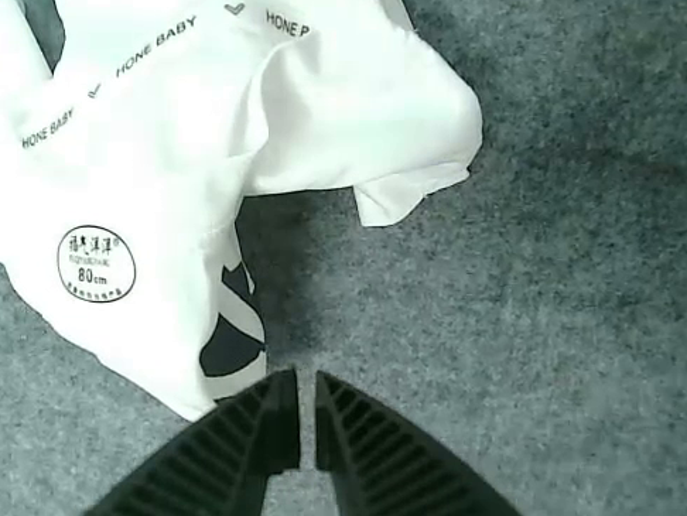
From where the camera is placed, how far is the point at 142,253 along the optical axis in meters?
0.169

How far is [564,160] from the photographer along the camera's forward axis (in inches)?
8.83

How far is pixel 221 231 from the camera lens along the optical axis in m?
0.177

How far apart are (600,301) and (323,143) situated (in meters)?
0.114

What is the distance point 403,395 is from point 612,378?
75 mm

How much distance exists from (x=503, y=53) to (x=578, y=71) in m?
0.026

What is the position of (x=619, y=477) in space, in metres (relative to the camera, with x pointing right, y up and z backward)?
(0.100, -0.079, -0.230)

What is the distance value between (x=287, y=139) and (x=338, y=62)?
2.7cm

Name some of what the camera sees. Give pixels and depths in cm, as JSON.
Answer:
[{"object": "white shirt", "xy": [167, 151], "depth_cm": 17.3}]

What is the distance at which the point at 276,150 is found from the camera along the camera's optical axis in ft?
0.609

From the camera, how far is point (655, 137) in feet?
0.722

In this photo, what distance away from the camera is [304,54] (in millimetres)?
183

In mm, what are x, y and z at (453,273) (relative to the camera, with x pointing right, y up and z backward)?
(40, -6, -233)

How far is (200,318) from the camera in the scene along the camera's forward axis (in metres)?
0.171

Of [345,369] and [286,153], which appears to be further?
[345,369]

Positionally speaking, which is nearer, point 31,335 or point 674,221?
point 674,221

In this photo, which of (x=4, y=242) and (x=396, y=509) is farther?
(x=4, y=242)

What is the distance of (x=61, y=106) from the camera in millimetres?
194
